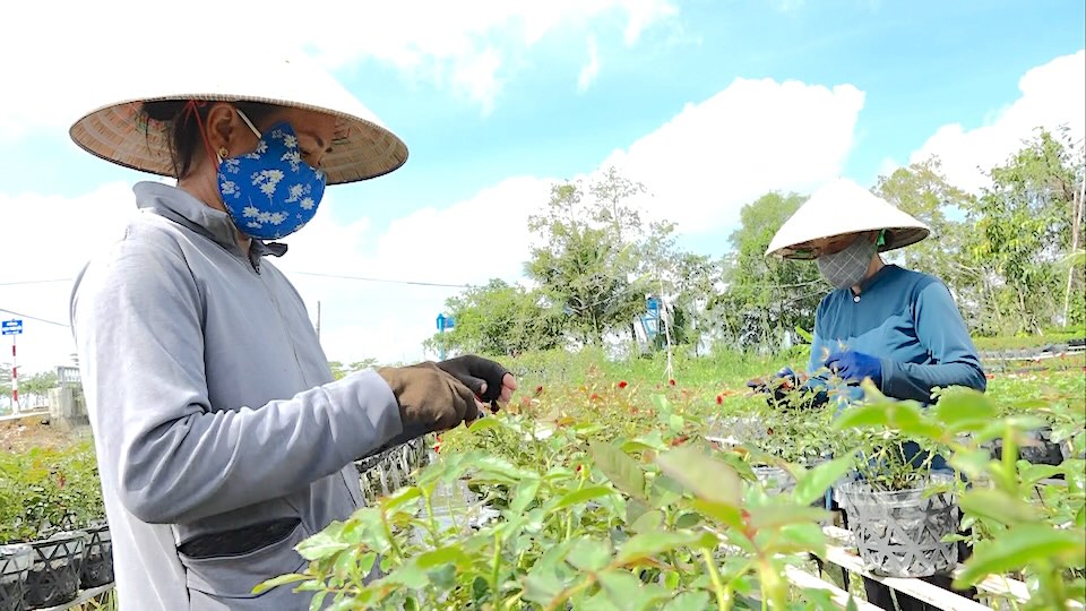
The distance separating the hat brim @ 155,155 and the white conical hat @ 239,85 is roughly 0.4 m.
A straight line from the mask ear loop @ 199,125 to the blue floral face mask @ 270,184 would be 0.1 m long.
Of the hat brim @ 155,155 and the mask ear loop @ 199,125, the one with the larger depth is the hat brim.
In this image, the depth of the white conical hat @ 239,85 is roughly 1.4 m.
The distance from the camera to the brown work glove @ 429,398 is 1.2 m.
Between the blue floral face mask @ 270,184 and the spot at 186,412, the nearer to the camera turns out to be the spot at 186,412.
